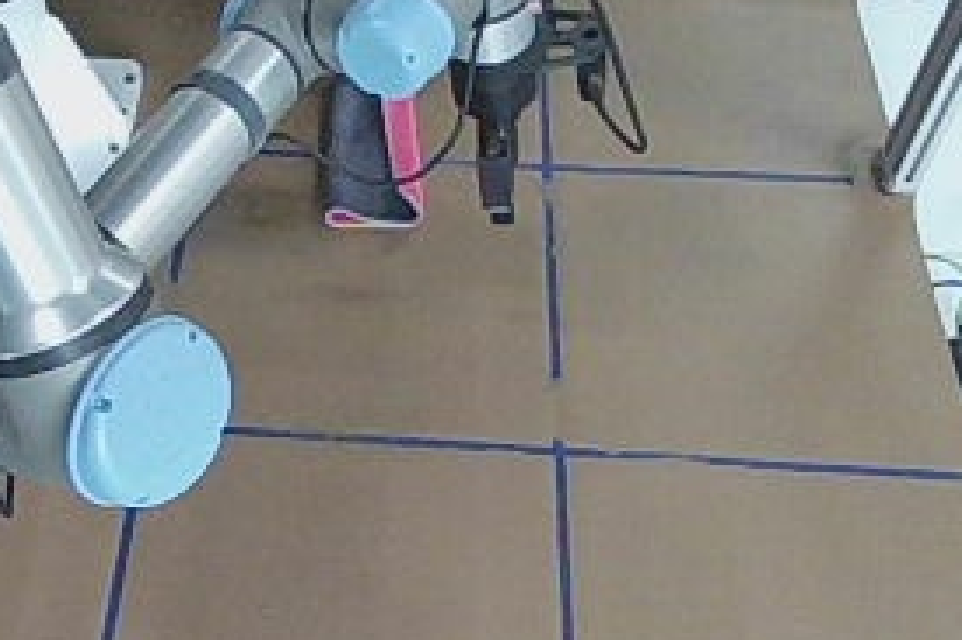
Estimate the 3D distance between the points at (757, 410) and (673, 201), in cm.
30.3
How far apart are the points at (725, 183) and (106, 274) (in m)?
0.942
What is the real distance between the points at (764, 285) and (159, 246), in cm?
72.6
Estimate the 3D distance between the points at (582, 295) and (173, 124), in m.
0.556
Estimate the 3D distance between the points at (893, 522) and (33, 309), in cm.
84.6
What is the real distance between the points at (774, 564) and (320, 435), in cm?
43.5
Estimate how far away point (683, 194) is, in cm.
145.1
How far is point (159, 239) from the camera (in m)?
0.939
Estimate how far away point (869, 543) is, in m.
1.181
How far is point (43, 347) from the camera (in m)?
0.725
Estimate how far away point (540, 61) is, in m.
1.060
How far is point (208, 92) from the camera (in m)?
0.974
